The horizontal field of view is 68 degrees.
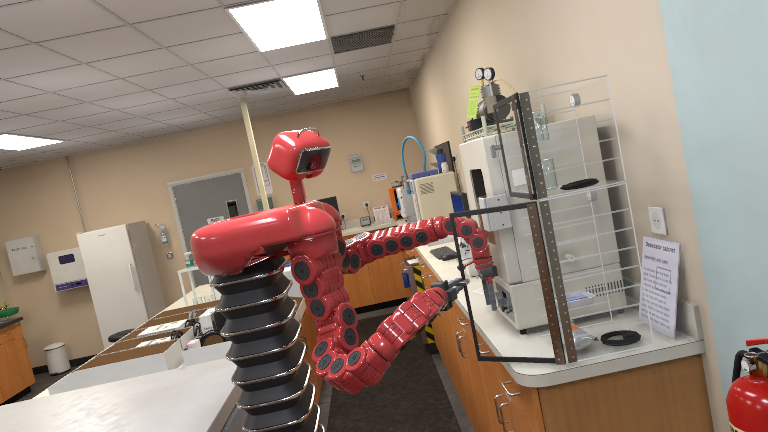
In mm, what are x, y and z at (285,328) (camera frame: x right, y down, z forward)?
(-303, 346, 1760)

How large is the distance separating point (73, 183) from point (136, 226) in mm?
1117

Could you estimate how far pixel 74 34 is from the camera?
3.01 meters

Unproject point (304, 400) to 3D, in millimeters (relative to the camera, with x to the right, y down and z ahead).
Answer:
(-250, 580, 1801)

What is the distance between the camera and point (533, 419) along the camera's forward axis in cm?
168.9

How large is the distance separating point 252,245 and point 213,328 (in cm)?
185.2

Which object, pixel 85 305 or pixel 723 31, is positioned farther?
pixel 85 305

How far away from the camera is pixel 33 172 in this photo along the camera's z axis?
745.6 centimetres

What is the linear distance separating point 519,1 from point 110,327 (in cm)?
633.6

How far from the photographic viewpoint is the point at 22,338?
22.040 ft

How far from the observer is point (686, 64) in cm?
143.3

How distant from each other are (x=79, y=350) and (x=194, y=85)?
473.3 cm

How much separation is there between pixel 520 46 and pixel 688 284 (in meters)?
1.46

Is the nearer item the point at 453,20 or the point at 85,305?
the point at 453,20

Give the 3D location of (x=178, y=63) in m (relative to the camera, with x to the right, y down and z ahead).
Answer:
(-1.439, -1.068, 4.010)

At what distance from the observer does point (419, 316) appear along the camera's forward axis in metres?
1.49

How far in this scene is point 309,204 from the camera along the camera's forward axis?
67.21 inches

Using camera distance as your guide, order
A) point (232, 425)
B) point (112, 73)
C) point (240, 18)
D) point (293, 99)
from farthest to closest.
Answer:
point (293, 99)
point (112, 73)
point (240, 18)
point (232, 425)

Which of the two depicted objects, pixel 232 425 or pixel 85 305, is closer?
pixel 232 425

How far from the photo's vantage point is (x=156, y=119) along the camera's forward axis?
6091 millimetres

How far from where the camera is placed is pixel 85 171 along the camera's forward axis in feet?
24.55

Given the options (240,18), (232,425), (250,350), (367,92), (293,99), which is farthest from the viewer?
(367,92)

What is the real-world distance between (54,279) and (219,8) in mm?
5741
